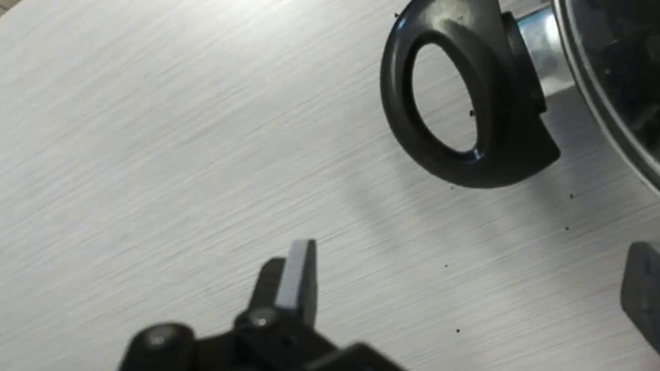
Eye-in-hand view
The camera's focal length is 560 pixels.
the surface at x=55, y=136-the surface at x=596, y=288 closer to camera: The surface at x=596, y=288.
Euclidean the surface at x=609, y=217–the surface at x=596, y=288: 45 mm.
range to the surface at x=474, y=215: 331 mm.
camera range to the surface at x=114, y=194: 385 mm.
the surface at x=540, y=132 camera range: 205 mm.
